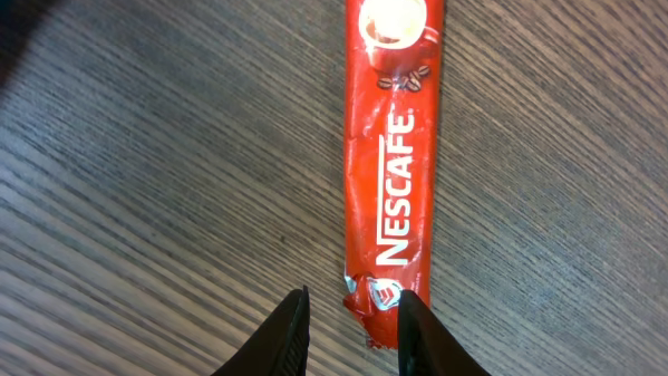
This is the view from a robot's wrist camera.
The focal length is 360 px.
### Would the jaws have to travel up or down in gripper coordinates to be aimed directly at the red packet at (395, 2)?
The gripper should go up.

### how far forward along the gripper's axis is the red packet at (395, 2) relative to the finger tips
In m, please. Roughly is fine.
0.04 m forward.

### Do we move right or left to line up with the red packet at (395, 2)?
Right for the red packet at (395, 2).

